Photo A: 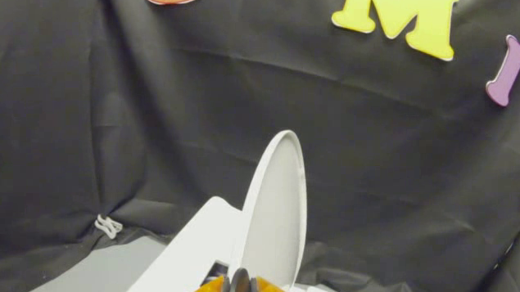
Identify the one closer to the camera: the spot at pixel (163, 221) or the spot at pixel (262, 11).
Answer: The spot at pixel (262, 11).
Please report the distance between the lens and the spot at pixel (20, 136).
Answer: Approximately 66.0 cm.
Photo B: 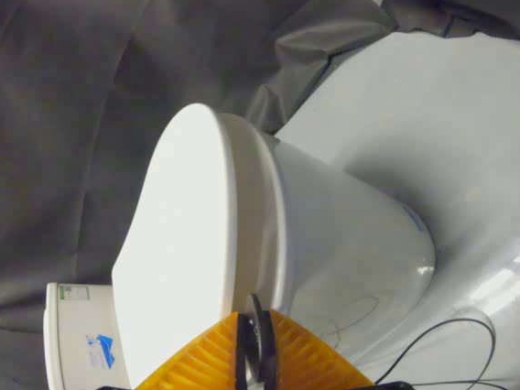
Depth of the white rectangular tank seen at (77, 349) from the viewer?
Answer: Approximately 38.5 cm.
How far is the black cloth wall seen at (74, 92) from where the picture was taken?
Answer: Approximately 67.5 cm.
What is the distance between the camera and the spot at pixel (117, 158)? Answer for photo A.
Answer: Approximately 114.0 cm.
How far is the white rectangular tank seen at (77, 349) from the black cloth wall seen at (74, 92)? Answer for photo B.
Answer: Approximately 74.9 cm.
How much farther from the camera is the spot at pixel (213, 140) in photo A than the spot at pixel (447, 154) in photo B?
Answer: 56.0 cm.
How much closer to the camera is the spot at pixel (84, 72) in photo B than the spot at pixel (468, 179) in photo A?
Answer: 10.1 cm.
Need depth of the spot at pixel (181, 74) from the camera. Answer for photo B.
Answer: Approximately 78.9 cm.
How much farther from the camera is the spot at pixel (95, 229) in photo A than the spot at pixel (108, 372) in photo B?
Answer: 70.5 cm.
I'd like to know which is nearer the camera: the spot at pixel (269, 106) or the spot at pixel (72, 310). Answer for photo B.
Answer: The spot at pixel (72, 310).
